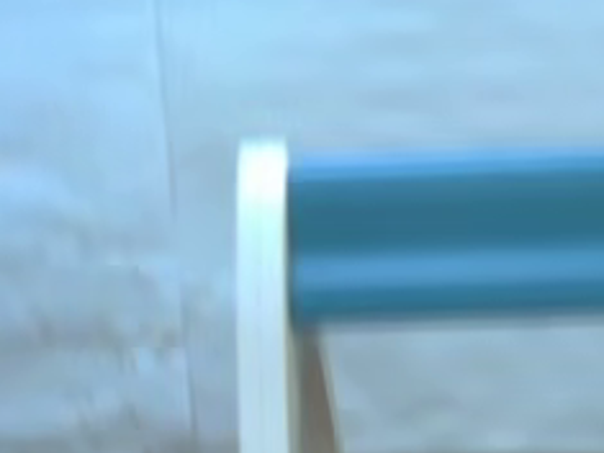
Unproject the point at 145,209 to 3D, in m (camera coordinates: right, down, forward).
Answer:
(-0.115, -0.013, 0.676)

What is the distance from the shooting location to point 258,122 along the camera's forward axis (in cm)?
65.1

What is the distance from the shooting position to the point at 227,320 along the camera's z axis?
2.211ft

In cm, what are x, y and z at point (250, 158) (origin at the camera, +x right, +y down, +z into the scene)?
(-1.9, -2.8, 36.1)

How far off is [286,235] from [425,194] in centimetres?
5.9

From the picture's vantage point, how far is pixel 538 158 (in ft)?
1.07

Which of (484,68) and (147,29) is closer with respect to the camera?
(484,68)

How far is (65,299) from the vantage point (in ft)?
2.29

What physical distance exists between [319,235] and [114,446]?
42.4 cm

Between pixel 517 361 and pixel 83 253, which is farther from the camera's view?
pixel 83 253

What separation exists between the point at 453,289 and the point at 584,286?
5.2cm

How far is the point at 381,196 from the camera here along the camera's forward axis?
343 millimetres

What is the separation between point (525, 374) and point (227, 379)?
0.23 metres

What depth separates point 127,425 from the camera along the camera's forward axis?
70.3 centimetres

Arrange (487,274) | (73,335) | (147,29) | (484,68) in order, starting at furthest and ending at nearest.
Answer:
(73,335)
(147,29)
(484,68)
(487,274)

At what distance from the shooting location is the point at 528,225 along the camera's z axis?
32.8 centimetres

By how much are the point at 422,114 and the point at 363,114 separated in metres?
0.04

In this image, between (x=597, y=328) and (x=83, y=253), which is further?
(x=83, y=253)

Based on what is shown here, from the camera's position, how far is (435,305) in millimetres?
335

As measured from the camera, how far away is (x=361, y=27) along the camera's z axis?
62.5cm

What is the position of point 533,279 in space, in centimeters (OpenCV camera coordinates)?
(9.2, 2.1, 32.6)

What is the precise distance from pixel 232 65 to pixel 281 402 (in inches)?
14.15

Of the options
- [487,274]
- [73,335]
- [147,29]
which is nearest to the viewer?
[487,274]
